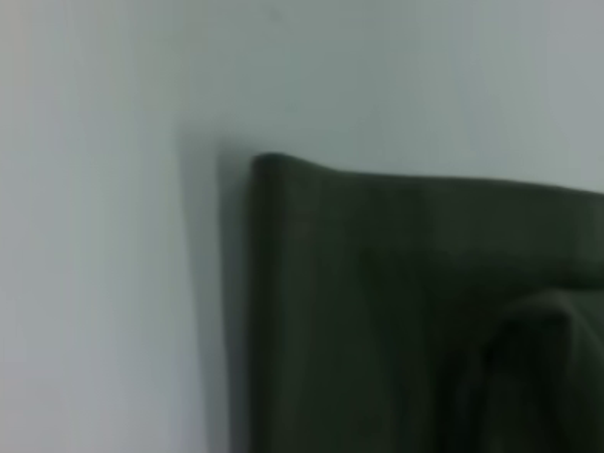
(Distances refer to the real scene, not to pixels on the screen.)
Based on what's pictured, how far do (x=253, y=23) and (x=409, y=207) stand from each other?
6.5cm

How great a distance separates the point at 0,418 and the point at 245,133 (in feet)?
0.294

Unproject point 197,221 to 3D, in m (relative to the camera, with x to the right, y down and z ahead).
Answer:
(-0.024, -0.001, 0.217)

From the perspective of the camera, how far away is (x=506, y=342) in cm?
26.1

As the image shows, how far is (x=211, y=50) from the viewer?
22.6 centimetres

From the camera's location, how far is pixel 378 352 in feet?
0.806

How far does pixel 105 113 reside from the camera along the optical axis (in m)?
0.205

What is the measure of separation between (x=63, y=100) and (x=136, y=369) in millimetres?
60

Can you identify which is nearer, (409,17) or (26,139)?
(26,139)

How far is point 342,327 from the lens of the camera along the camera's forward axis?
0.239 meters

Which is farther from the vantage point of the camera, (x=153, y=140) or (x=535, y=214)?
(x=535, y=214)

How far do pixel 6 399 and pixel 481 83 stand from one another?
0.171m

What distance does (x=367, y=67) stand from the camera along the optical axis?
258 mm

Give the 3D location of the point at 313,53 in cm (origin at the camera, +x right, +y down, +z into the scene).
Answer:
(0.3, -4.5, 24.6)

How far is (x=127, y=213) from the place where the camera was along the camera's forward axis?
0.673 ft

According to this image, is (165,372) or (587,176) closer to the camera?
(165,372)

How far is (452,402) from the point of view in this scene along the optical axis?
25.5 cm

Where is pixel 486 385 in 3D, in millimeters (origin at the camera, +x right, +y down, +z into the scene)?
(49, 43, 257)

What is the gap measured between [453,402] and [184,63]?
115 millimetres

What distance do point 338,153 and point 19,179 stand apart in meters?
0.089

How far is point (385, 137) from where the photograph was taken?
0.259 m
